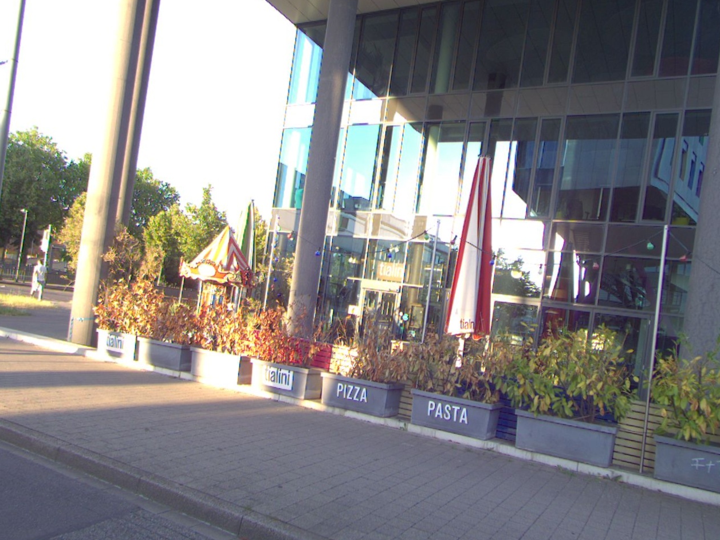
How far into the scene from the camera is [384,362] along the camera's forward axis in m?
7.00

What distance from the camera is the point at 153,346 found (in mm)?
9107

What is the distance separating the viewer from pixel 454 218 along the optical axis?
53.2 ft

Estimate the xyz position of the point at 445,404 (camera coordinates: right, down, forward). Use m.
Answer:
(1.02, 1.53, 6.60)

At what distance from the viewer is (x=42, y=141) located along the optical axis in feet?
230

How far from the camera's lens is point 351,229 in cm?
1791

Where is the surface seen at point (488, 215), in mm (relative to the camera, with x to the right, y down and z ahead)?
(2424, -986, 10788)

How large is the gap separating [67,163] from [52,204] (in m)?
12.2

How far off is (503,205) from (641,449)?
10212 mm

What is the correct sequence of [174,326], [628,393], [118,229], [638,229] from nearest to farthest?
[628,393]
[174,326]
[118,229]
[638,229]

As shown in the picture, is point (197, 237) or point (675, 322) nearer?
point (675, 322)

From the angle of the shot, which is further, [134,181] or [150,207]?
[150,207]

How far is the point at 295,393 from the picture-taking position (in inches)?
302

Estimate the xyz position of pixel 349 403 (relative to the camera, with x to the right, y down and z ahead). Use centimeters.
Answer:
(-14, 167, 724)

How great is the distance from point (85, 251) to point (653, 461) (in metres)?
10.6

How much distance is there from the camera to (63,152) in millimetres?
70629

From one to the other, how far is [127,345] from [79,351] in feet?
4.37

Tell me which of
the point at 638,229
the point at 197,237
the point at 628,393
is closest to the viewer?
the point at 628,393

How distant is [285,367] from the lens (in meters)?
7.76

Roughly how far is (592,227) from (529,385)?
31.1 feet

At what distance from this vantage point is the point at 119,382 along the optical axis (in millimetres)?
7897

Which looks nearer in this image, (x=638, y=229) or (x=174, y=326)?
(x=174, y=326)

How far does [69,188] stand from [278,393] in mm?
72379
